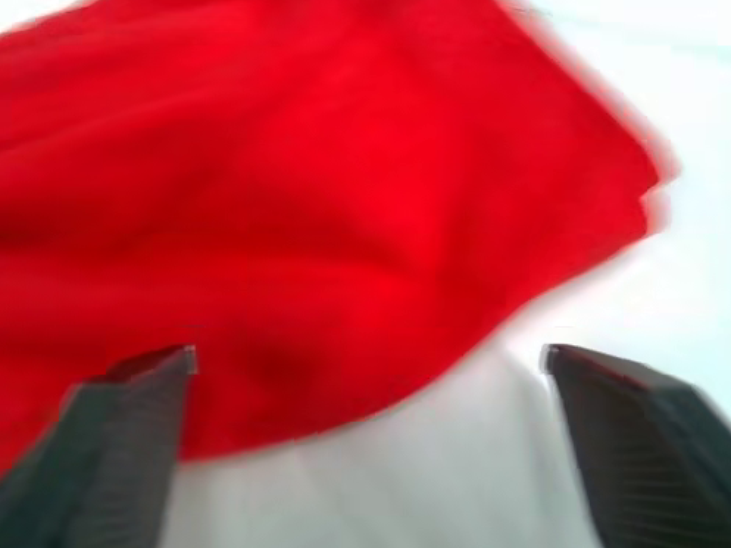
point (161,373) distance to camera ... 8.7cm
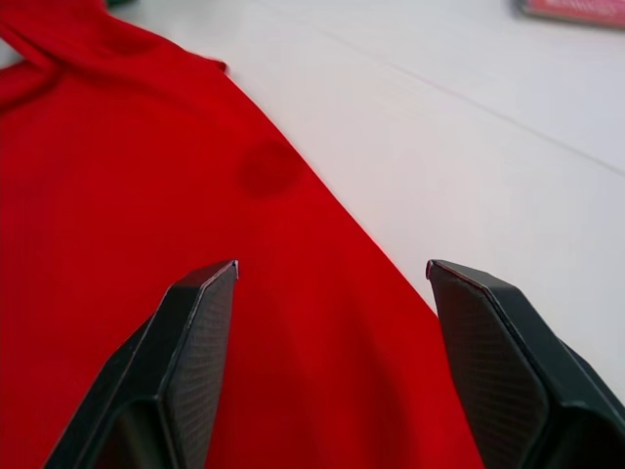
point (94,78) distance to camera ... 26.6cm
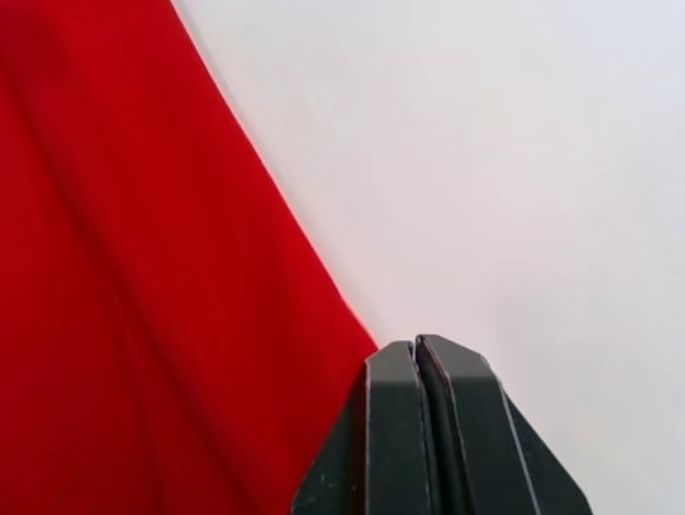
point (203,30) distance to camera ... 21.7cm
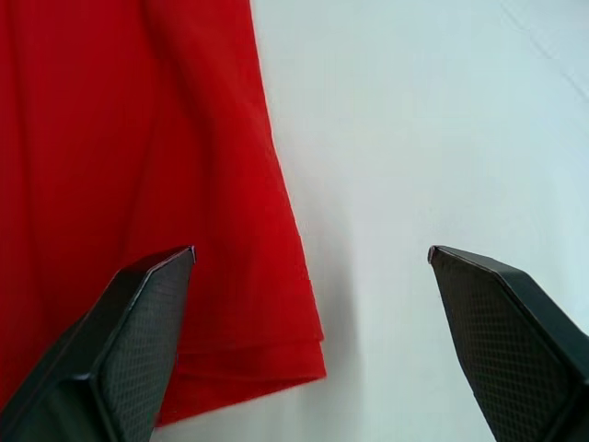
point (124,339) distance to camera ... 6.0cm
